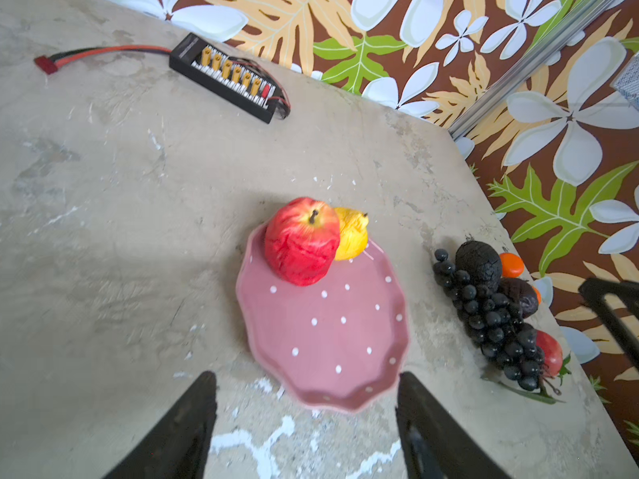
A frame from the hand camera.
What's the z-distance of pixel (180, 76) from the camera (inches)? about 13.1 inches
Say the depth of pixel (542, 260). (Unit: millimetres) about 628 millimetres
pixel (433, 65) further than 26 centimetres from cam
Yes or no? yes
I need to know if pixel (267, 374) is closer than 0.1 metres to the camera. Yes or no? no
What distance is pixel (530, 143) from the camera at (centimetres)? about 65.4 centimetres
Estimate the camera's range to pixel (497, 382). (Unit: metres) about 0.373 metres
